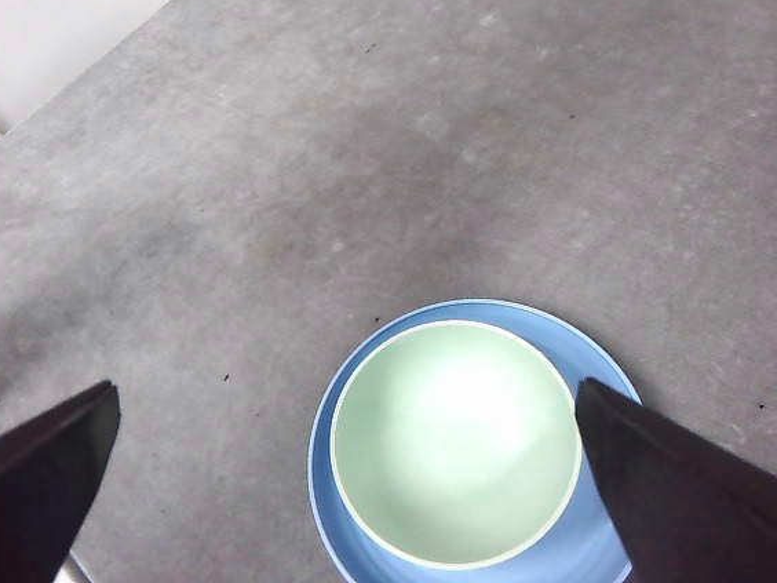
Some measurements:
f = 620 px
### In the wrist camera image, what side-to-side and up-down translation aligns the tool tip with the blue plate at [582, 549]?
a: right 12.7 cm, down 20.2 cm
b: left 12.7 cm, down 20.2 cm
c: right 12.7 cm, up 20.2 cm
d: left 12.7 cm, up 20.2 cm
a

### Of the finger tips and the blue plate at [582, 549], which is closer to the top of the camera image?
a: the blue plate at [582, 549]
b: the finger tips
b

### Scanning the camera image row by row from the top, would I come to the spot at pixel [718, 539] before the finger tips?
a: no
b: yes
a

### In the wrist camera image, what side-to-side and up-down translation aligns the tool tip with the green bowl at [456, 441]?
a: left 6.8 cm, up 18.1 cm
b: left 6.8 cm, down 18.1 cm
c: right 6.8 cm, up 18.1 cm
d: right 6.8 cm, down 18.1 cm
d

